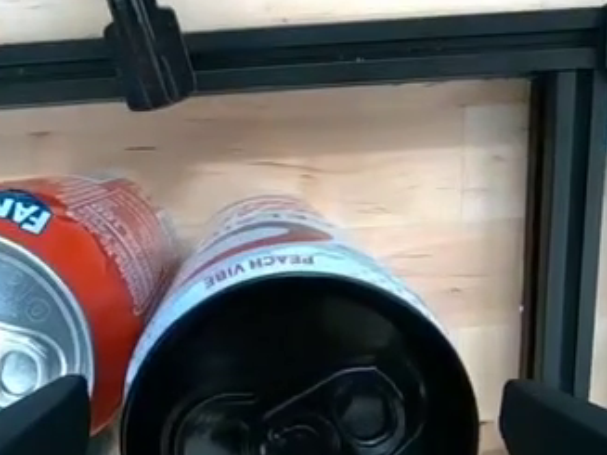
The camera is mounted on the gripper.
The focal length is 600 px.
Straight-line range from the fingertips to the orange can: 64 mm.
